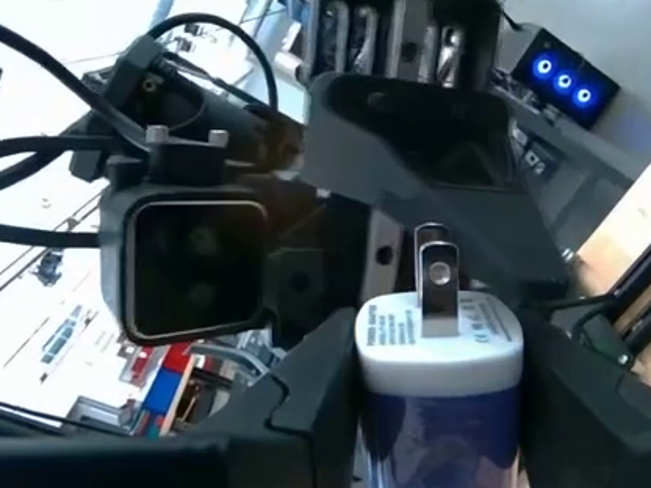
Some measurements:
**Is the purple-and-white plug at <437, 382> out past 0.1m from the camera? True or false?**
False

**Is the point at <309, 315> out past 0.1m from the camera? True or false?**
True

**Is the point at <393, 129> out past 0.2m from the camera? True or false?**
False

**Is the point at <607, 61> out past 1m from the camera? True or false?**
True

**Is the point at <534, 393> out past 0.055m from the camera? True or false?**
True

**Is the point at <221, 204> out past 0.09m from the camera? True or false?**
True

